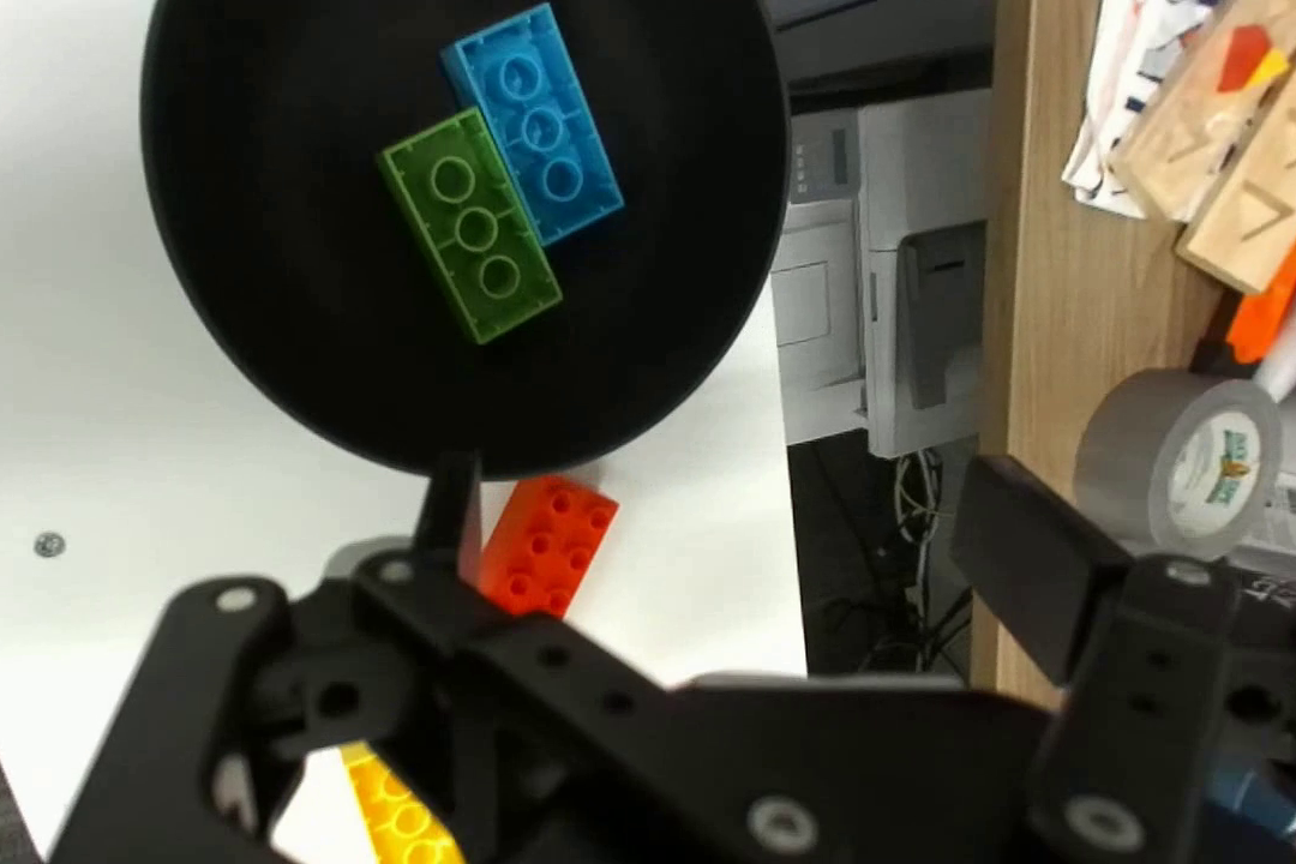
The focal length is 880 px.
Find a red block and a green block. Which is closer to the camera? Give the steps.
Red block: pixel (558, 514), depth ≈ 30.1 cm
Green block: pixel (447, 175), depth ≈ 26.3 cm
Compare the depths: 26.3 < 30.1
Closer: green block
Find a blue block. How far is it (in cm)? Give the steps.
Pixel: (510, 73)
Endpoints: (499, 144), (587, 106)
Span in the image = sqrt((587 - 499)^2 + (144 - 106)^2) = 96 px
Real span ≈ 3.0 cm
Distance from the camera = focal length * real span / span in the image = 880 * 3.0 / 96 = 27.5 cm
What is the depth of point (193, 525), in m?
0.279
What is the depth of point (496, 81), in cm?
25.8
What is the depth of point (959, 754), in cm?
8.6
